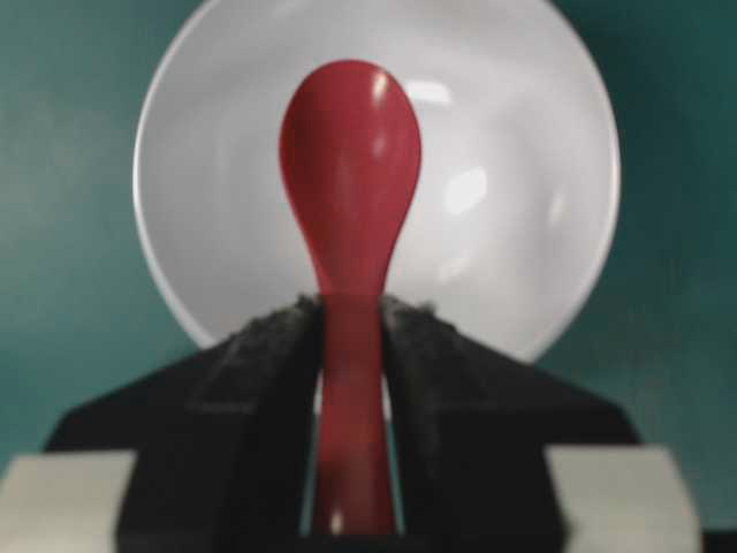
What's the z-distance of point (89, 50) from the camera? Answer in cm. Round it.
~32 cm.
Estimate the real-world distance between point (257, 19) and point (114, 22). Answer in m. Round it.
~0.08 m.
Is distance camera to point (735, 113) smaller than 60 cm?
Yes.
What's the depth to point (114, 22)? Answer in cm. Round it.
~32 cm.
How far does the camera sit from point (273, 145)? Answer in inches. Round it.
~12 in.
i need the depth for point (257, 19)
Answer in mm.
~267 mm.
